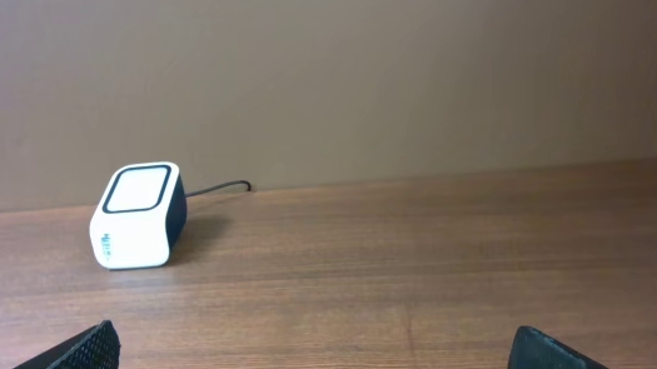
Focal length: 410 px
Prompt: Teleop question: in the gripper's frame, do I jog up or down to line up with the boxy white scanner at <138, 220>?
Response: Shift down.

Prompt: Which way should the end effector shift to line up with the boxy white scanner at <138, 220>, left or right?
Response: Left, as far as I can tell.

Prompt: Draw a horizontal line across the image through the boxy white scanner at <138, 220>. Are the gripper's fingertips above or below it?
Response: In the image, the gripper's fingertips are below the boxy white scanner at <138, 220>.

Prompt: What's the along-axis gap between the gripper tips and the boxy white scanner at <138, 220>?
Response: 33.0 centimeters in the pointing direction.

